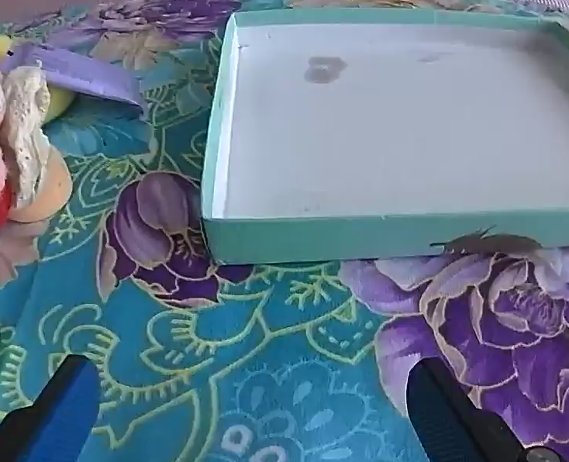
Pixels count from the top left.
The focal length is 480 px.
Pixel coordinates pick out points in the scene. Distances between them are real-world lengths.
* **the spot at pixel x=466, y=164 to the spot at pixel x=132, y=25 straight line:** 34.8 cm
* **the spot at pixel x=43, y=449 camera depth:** 7.6 cm
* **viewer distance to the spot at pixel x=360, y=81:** 32.5 cm
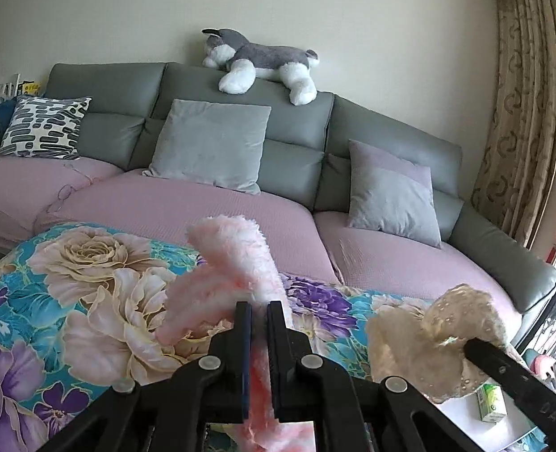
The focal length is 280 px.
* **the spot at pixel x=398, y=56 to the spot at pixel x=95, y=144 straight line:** 160.1 cm
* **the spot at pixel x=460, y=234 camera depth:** 111.0 cm
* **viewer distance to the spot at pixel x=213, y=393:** 6.6 cm
